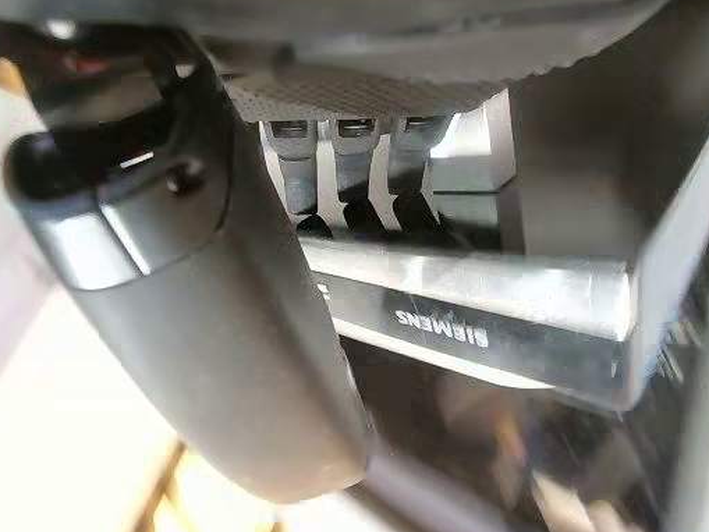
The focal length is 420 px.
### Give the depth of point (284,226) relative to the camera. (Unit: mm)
Roughly 75 mm.

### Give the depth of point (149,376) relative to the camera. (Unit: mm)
Roughly 74 mm.

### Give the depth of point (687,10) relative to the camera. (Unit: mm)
Roughly 170 mm.

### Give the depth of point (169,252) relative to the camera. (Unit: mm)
Roughly 59 mm.

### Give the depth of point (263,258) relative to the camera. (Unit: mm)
Roughly 67 mm.

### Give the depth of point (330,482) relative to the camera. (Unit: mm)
Roughly 102 mm.

